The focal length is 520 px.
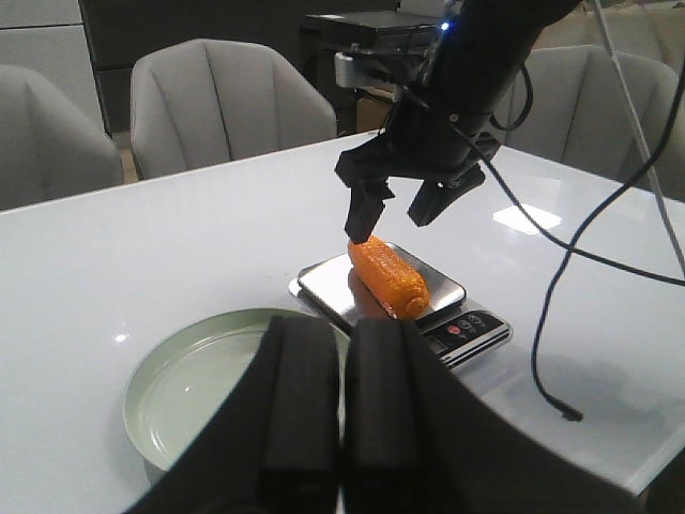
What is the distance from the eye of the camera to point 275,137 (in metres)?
1.286

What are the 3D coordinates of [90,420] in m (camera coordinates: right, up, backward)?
(-0.206, -0.152, -0.432)

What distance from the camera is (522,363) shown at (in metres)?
0.498

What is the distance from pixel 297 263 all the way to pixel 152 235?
0.217 metres

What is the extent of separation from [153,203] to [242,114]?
1.670 feet

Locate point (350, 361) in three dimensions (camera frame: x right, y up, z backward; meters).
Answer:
(0.001, -0.025, -0.104)

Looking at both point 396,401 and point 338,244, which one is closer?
point 396,401

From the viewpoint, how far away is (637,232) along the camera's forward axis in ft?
2.406

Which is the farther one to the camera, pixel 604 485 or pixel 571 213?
pixel 571 213

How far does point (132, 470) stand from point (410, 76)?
0.352 meters

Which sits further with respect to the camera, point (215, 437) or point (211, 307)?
point (211, 307)

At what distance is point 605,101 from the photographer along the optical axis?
1.137 meters

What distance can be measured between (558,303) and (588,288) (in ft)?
0.175

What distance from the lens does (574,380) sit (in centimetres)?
47.8

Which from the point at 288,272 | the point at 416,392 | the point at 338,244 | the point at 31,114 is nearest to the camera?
the point at 416,392

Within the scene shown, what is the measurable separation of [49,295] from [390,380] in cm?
60.5

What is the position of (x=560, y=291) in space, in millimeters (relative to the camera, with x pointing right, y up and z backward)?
(248, -67, -605)

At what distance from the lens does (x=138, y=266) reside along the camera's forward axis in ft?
2.135

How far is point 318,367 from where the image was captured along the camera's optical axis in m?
0.094

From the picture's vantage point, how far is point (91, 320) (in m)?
0.553

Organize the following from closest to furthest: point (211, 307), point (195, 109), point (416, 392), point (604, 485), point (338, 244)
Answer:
point (604, 485), point (416, 392), point (211, 307), point (338, 244), point (195, 109)

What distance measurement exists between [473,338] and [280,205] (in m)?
0.409

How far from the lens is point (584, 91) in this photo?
116.9 cm
